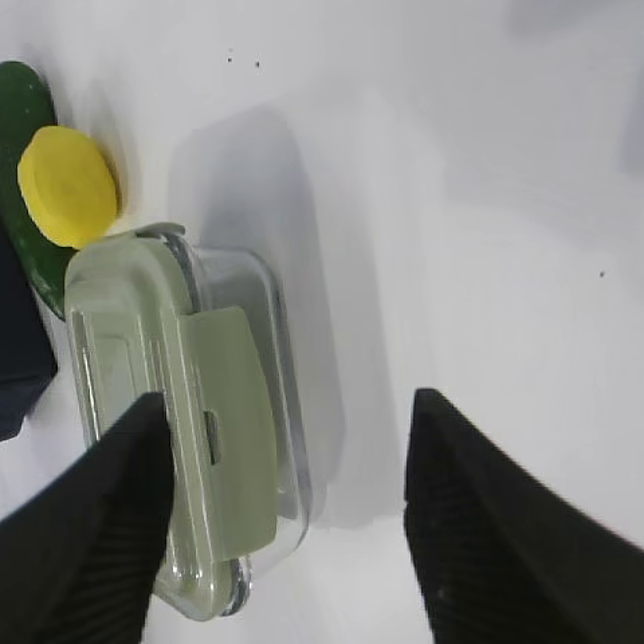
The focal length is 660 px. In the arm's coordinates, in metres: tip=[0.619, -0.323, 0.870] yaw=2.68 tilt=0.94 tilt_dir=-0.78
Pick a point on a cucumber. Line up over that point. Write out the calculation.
Cucumber: pixel (16, 99)
Where the gripper would land: (541, 358)
Offset right in the picture ≈ -0.333 m
Offset up in the picture ≈ 0.096 m
Picture right, in the arm's axes = (cos(yaw), sin(yaw)) = (cos(2.68), sin(2.68)) = (-0.895, 0.445)
Picture up, in the arm's axes = (-sin(yaw), cos(yaw)) = (-0.445, -0.895)
Move = offset right × picture right + offset up × picture up = -0.333 × (-0.895, 0.445) + 0.096 × (-0.445, -0.895) = (0.255, -0.234) m
Goal = tip + move = (0.619, -0.323) + (0.255, -0.234) = (0.874, -0.557) m
Distance to move = √(0.255² + (-0.234)²) = 0.346 m
Lined up before moving (within 0.02 m)? 0.346 ≥ 0.02, so no
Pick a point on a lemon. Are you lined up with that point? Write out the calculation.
Lemon: pixel (67, 187)
Where the gripper would land: (541, 358)
Offset right in the picture ≈ -0.248 m
Offset up in the picture ≈ 0.044 m
Picture right, in the arm's axes = (cos(yaw), sin(yaw)) = (cos(2.68), sin(2.68)) = (-0.895, 0.445)
Picture up, in the arm's axes = (-sin(yaw), cos(yaw)) = (-0.445, -0.895)
Move = offset right × picture right + offset up × picture up = -0.248 × (-0.895, 0.445) + 0.044 × (-0.445, -0.895) = (0.202, -0.150) m
Goal = tip + move = (0.619, -0.323) + (0.202, -0.150) = (0.821, -0.473) m
Distance to move = √(0.202² + (-0.150)²) = 0.252 m
Lined up (within 0.02 m)? 0.252 ≥ 0.02, so no
